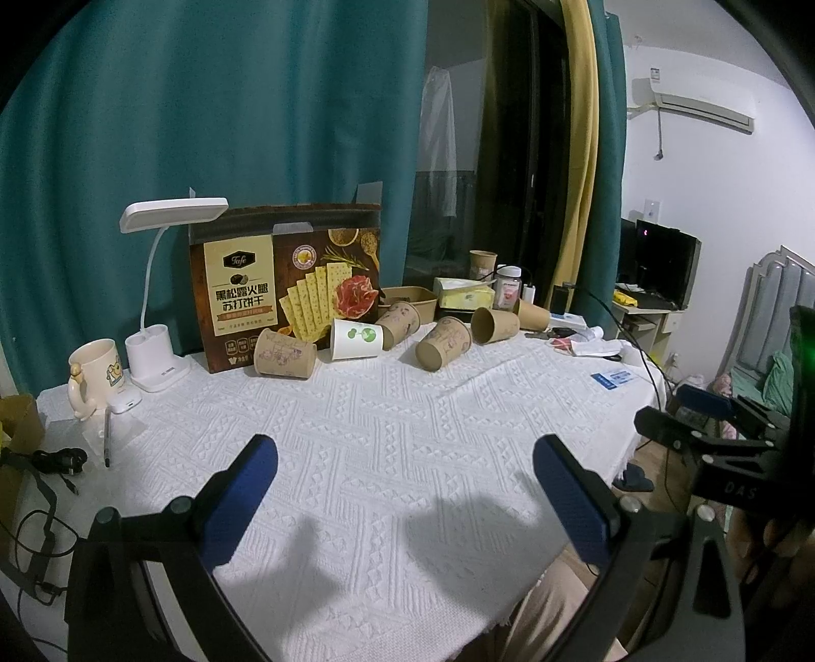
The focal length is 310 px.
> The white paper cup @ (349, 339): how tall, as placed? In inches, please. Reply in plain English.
It stands 2.5 in high.
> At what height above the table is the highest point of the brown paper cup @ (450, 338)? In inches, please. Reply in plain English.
Its top is 2.6 in up.
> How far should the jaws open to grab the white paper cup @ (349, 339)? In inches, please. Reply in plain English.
It's about 2.3 in across.
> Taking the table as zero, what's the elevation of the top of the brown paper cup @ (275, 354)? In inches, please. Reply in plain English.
It reaches 2.6 in.
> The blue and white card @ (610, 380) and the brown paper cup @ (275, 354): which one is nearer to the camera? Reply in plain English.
The brown paper cup, it seems.
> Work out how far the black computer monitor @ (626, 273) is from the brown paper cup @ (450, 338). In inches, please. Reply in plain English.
The distance is about 63.8 in.
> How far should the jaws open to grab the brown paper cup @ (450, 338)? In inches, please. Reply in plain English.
2.4 in wide.
